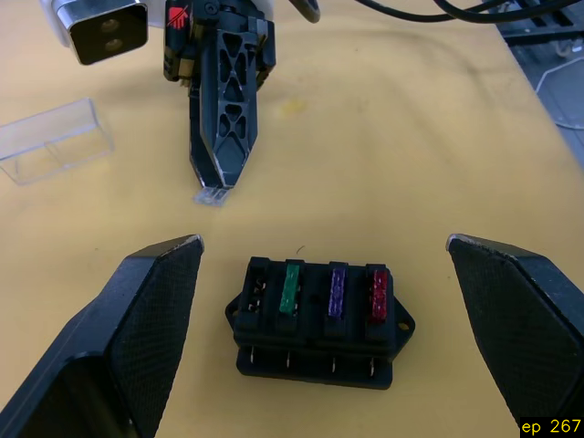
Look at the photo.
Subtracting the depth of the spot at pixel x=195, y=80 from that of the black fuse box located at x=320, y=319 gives -6.6 cm.
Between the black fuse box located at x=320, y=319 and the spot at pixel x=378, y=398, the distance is 4.4 cm.
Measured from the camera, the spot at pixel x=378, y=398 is 14.5 cm away.
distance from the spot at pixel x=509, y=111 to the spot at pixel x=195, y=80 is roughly 19.9 cm
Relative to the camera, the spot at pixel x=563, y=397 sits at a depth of 6.0 cm.
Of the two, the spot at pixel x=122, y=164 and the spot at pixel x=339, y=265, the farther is the spot at pixel x=122, y=164.
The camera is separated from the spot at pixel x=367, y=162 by 21.5 cm.
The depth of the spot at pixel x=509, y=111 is 23.1 cm.
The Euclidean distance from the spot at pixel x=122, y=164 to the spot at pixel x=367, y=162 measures 15.7 cm.
